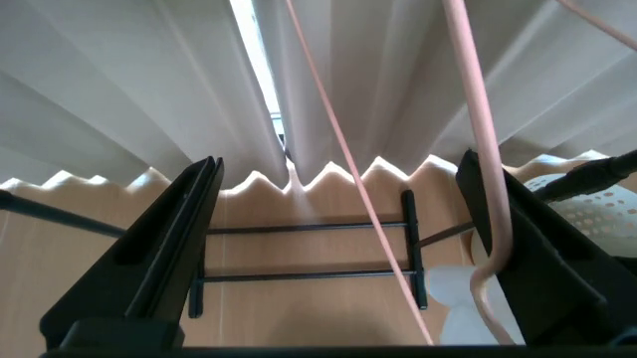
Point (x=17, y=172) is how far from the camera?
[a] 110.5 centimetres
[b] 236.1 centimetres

a

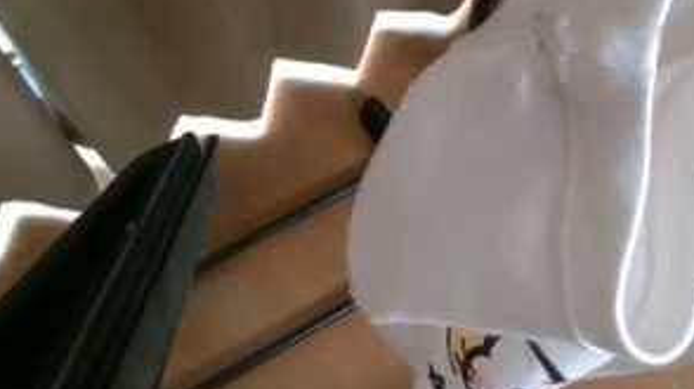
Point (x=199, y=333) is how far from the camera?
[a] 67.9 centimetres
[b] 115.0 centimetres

b

